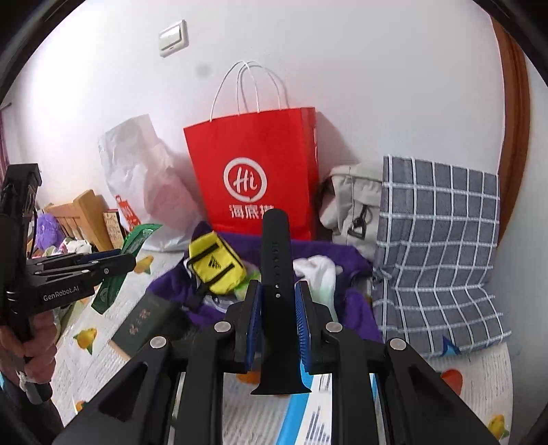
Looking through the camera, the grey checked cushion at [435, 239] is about 10 inches away.
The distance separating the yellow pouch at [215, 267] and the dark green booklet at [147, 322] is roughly 6 inches.
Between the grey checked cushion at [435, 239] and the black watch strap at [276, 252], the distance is 11 inches.
